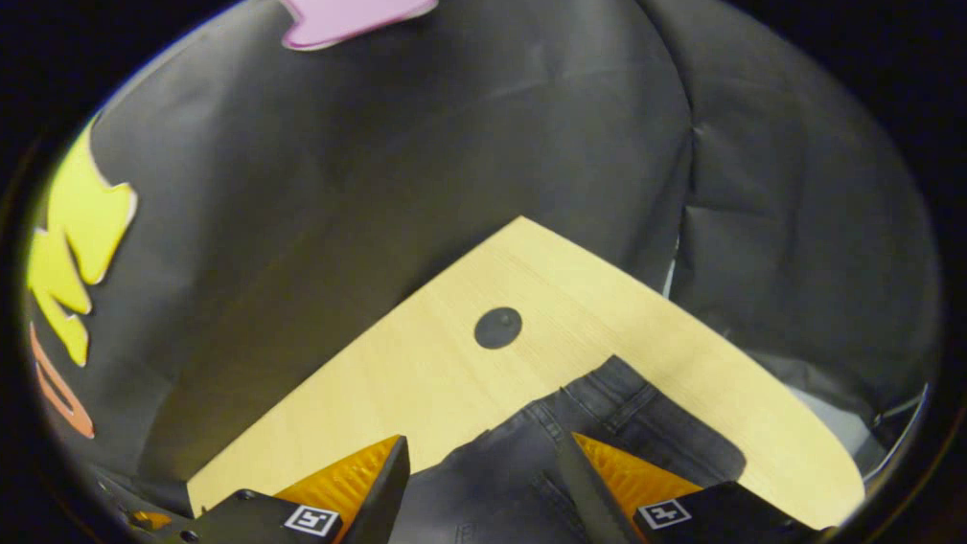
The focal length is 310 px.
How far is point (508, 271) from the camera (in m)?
0.387
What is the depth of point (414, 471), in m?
0.257
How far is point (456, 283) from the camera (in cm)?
41.5
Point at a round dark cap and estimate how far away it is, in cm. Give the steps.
Location: (497, 328)
Opposite edges: (474, 328), (521, 328)
Apparent span = 521 - 474 = 47 px
Real span: about 5.4 cm
Distance = focal length * real span / apparent span = 310 * 5.4 / 47 = 35.6 cm
